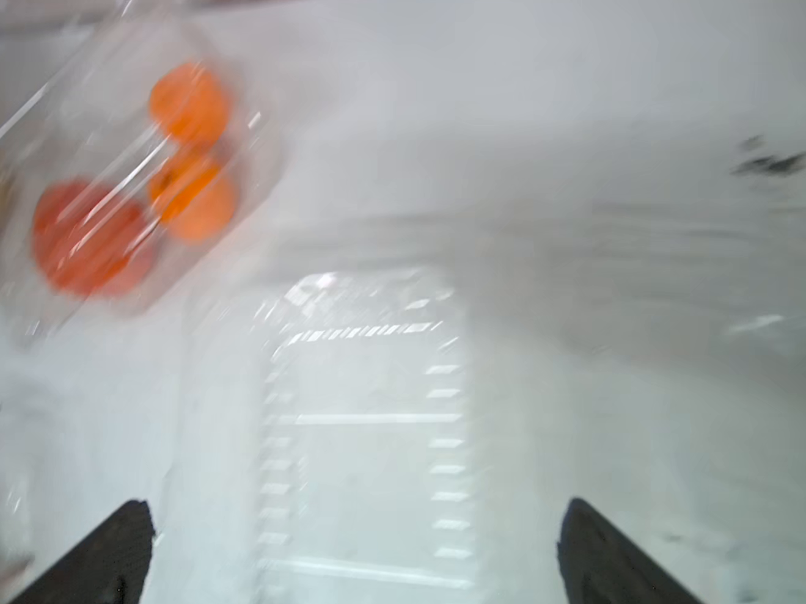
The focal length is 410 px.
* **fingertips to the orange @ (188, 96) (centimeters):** 30.4
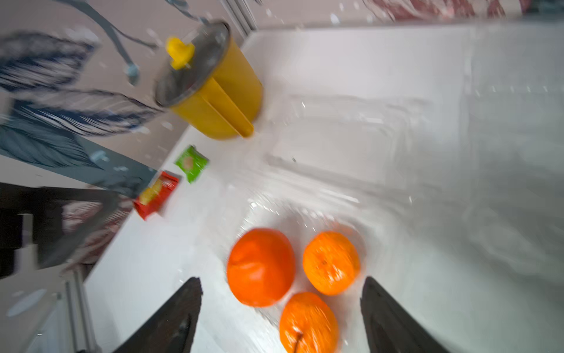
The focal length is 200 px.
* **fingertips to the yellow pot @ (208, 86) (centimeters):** 27.3
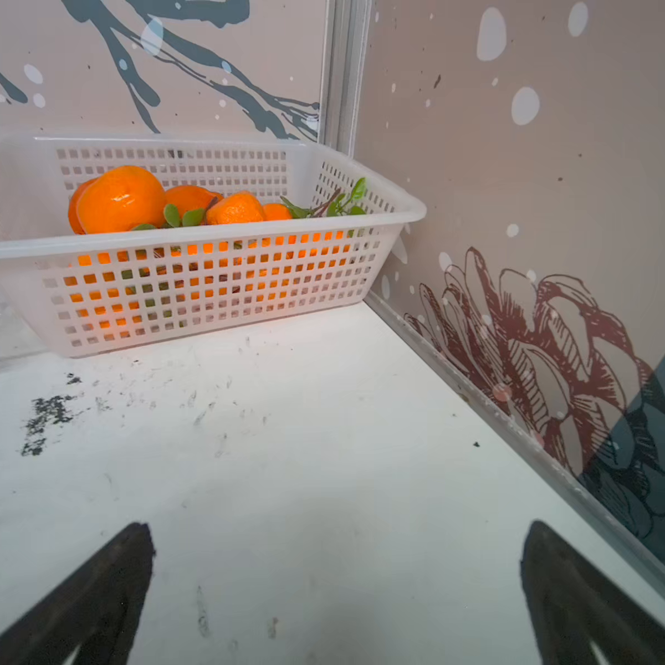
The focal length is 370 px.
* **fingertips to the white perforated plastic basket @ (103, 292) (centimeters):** 23.0
